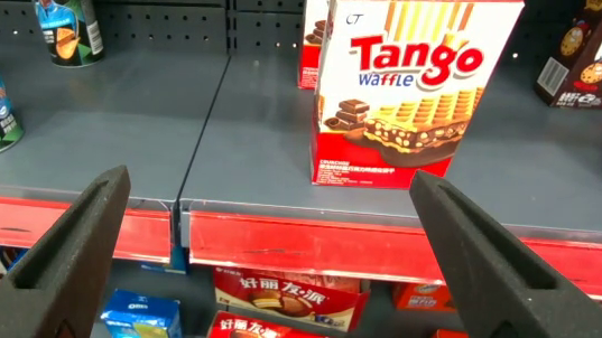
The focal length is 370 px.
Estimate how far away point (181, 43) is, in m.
0.487
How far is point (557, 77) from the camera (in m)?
0.371
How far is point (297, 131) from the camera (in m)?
0.351
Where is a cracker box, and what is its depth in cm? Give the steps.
Position in the image: (414, 40)
Opposite edges: (320, 81), (483, 90)
Span in the image = √((483 - 320)² + (90 - 81)²) = 163 px
Actual span ≈ 10.3 cm
Distance from the camera = focal length · actual span / span in the image = 370 · 10.3 / 163 = 23.4 cm
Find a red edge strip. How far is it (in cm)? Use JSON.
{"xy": [379, 252], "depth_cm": 26.8}
